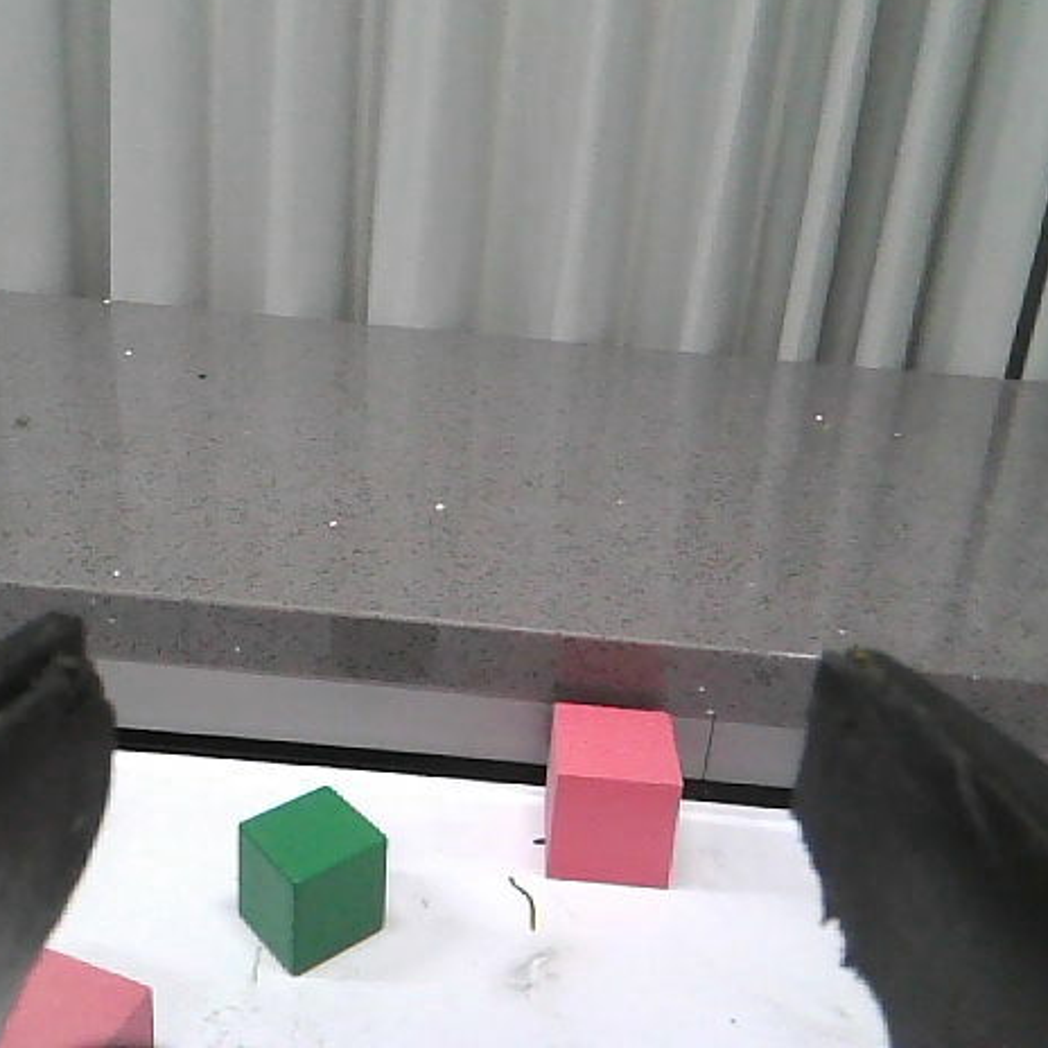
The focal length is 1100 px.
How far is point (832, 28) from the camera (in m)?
1.07
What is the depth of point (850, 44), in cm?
105.8
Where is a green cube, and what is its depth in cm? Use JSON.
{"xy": [315, 875], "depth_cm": 46.3}
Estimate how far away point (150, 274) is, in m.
1.17
